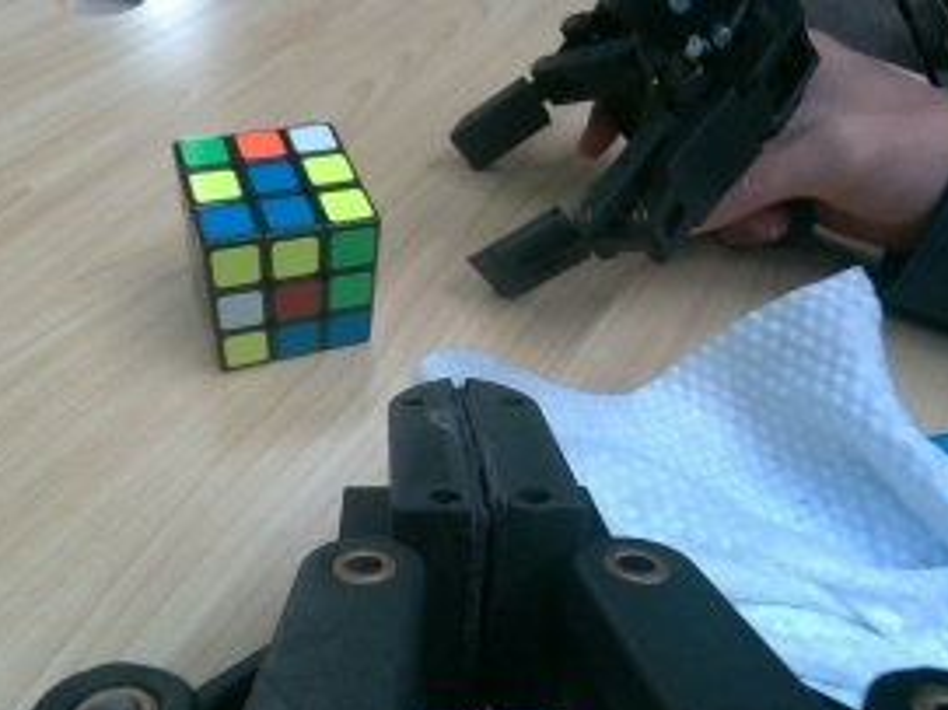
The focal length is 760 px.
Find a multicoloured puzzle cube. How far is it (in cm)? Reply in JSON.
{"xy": [285, 218], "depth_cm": 23.2}
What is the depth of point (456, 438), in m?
0.098
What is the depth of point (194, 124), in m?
0.353
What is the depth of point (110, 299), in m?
0.284
